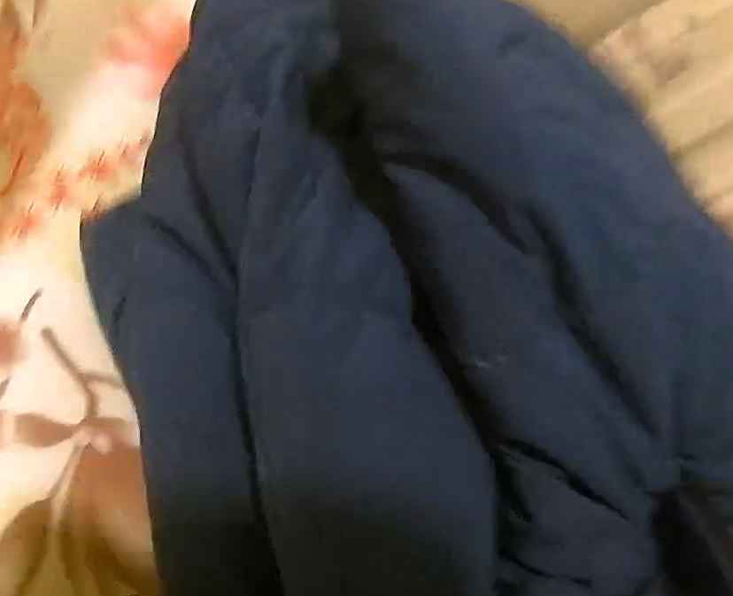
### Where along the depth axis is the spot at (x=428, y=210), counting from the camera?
roughly 13 centimeters

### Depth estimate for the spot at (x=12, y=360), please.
roughly 11 centimeters

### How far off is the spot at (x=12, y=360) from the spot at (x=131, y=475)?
roughly 4 centimeters

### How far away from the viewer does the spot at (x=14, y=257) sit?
roughly 12 centimeters

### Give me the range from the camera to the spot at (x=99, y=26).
roughly 17 centimeters

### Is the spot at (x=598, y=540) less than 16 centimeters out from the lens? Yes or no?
yes

